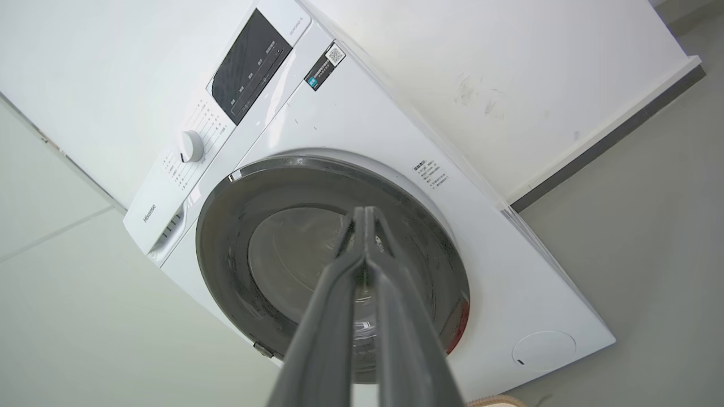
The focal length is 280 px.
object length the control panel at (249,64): 149 millimeters
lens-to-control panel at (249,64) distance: 413 millimeters
